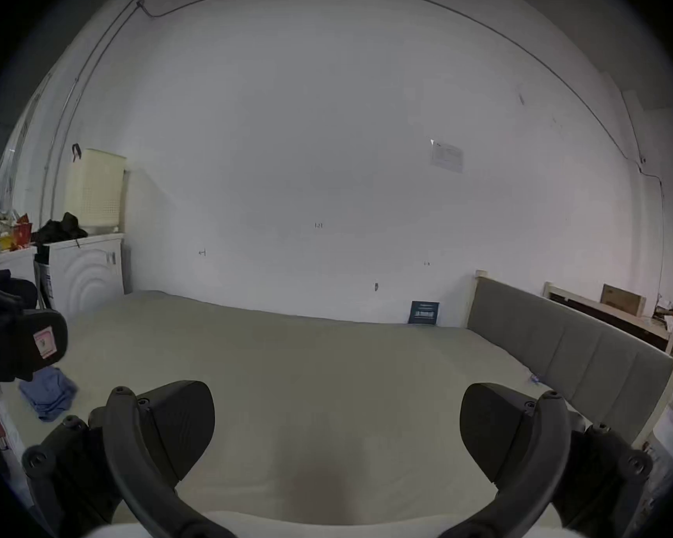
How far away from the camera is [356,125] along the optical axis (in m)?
1.031

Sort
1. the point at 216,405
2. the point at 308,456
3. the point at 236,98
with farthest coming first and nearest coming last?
the point at 236,98, the point at 216,405, the point at 308,456

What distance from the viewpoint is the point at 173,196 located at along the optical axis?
1037 mm

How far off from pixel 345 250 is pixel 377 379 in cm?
67.4

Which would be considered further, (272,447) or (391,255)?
(391,255)

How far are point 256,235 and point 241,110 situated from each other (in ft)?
2.453

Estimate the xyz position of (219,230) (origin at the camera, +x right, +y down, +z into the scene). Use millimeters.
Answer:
(-633, -213, 1085)

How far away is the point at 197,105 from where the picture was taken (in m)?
0.942

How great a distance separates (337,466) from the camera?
1.035ft

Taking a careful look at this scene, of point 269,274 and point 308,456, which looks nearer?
point 308,456

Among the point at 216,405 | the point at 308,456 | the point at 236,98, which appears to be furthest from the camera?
the point at 236,98

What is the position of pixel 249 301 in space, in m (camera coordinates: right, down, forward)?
(-0.474, 0.176, 1.147)

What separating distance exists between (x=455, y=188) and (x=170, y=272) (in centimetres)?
175.3

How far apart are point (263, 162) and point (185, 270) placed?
753 millimetres

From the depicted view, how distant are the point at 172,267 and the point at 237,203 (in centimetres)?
56.8

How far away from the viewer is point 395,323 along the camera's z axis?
120.7 centimetres

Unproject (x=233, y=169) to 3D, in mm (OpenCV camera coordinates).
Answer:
(-553, -539, 1037)

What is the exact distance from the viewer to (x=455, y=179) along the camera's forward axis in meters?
1.098

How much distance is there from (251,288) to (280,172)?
2.078ft

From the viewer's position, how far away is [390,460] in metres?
0.332

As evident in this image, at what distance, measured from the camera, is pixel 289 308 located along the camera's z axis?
116.2cm

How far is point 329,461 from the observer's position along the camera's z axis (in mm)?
326

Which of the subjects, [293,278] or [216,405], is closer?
[216,405]
